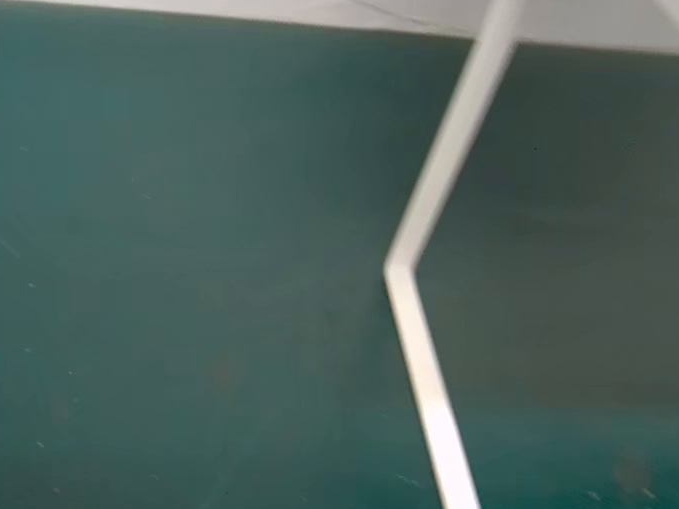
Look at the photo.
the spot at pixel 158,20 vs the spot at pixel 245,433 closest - the spot at pixel 245,433
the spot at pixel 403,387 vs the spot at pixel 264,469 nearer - the spot at pixel 264,469
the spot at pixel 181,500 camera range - 215mm
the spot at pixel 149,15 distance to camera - 426mm
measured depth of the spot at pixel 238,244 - 304mm
